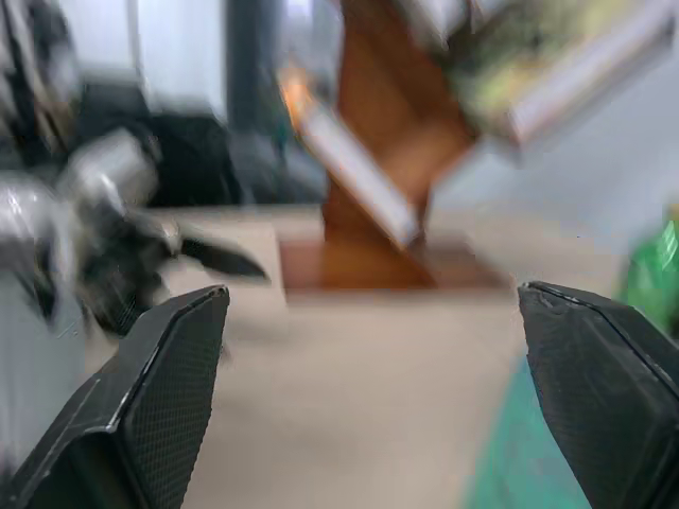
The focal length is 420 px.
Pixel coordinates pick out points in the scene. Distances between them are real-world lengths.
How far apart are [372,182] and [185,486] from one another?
1.168 ft

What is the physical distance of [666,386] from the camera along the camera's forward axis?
0.195ft

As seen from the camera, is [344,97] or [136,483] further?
[344,97]

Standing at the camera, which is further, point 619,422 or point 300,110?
point 300,110

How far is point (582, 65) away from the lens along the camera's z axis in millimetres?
343

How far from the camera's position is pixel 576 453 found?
0.07 metres

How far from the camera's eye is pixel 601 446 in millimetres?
68

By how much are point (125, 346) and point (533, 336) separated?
85 mm

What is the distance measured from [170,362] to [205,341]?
0.02 m

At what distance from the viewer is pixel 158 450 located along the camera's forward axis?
0.07 meters

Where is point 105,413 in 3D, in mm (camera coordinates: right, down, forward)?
(-32, 23, 58)

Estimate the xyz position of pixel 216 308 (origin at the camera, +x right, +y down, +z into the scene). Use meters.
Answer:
(-0.027, 0.013, 0.095)

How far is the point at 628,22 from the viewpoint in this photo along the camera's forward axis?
0.34 m

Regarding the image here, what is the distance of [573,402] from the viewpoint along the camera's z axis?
76mm

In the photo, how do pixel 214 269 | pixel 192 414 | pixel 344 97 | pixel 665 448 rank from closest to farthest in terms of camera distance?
pixel 665 448, pixel 192 414, pixel 214 269, pixel 344 97

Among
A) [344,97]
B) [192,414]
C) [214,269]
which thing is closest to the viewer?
[192,414]

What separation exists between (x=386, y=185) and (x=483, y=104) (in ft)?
0.38

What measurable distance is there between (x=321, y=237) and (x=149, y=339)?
0.60 metres

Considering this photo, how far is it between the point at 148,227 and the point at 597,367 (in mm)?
298

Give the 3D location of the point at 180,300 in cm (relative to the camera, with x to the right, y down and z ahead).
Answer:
(-3.2, 1.0, 8.6)

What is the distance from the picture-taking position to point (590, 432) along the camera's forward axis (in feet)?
0.23

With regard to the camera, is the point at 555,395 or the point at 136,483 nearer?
the point at 136,483

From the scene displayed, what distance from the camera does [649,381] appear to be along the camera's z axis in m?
0.06
